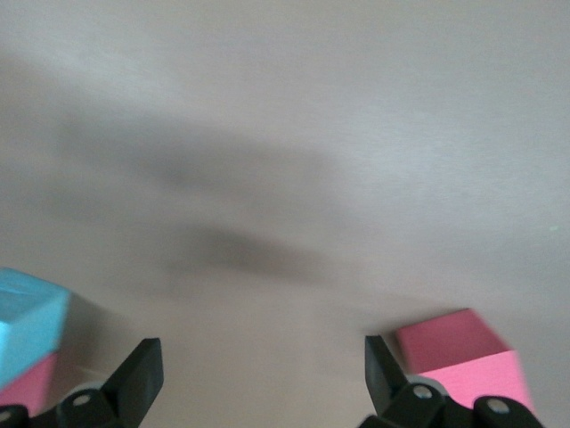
Would shifting the gripper to the left, as the camera sees it, shrink its sideways misalignment with the deep pink block @ (454,349)?
(a) yes
(b) no
b
If the deep pink block @ (454,349) and the light blue block @ (32,302) swapped places, would the deep pink block @ (454,349) end up farther right in the picture?
(a) yes
(b) no
b
Suppose the photo fades out column by column, beginning on the right. Is the light blue block @ (32,302) gone before the middle of the picture?
(a) yes
(b) no
b
